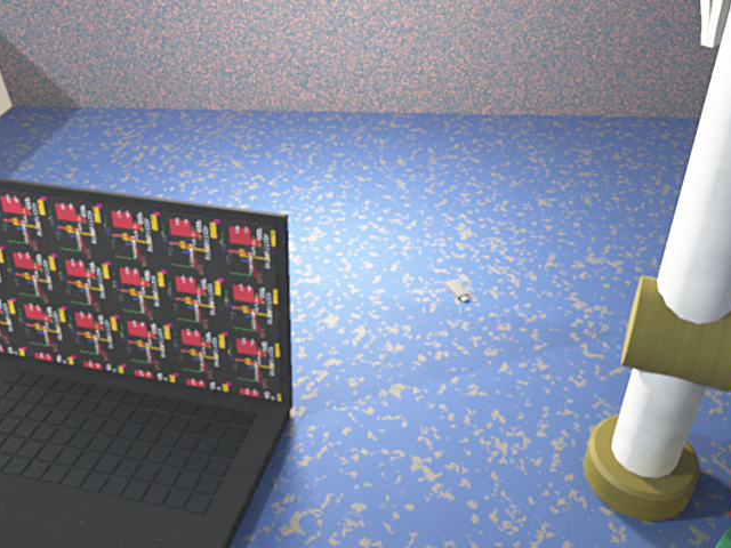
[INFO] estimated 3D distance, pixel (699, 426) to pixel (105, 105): 112.4 cm
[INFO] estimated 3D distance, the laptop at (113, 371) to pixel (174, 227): 18.5 cm
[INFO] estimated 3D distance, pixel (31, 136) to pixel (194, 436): 79.0 cm
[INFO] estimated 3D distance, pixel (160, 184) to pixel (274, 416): 52.7 cm
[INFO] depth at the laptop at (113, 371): 69.0 cm
